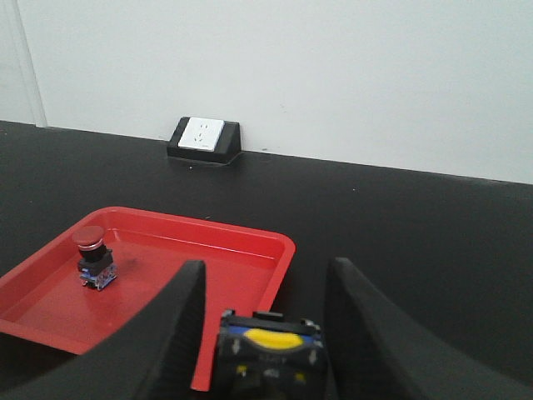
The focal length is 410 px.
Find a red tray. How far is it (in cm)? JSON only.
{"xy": [47, 308], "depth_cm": 50.5}
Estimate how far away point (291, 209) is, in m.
0.72
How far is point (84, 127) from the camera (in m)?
1.10
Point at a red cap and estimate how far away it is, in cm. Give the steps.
Position in the image: (89, 235)
Endpoints: (72, 235), (103, 235)
Size in the image = 103 - 72 = 31 px
Actual size: about 3.8 cm
Distance = focal length * actual size / size in the image = 410 * 3.8 / 31 = 50.3 cm
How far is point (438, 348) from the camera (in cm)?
7.5
